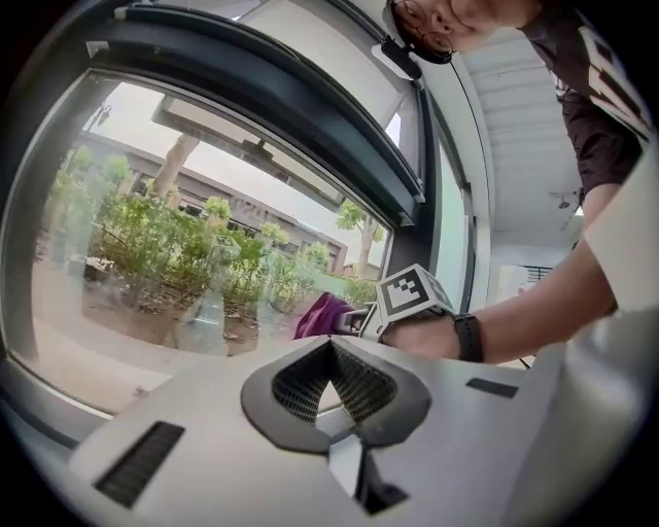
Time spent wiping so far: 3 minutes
Tell me if the cloth seen at (321, 316) is nearer to the camera than 20 in. Answer yes or no. Answer: Yes.
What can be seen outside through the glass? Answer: Green bushes, tree trunks, a building and paving
Taking depth into account, what's the distance between the spot at (291, 188) and the cloth seen at (321, 316)? Answer: 9.7 in.
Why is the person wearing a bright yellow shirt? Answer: The shirt isn't bright yellow; it is dark with some white on it.
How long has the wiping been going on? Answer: The wiping has been going on for 3 minutes.
In this photo, does the spot at (277, 203) lie less than 4.6 in from the point the shot was taken from? Answer yes or no. Answer: No.
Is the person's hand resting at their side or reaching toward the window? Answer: Reaching toward the window
Give the depth of the spot at (227, 187) relative to the camera. Answer: 8.5 in.
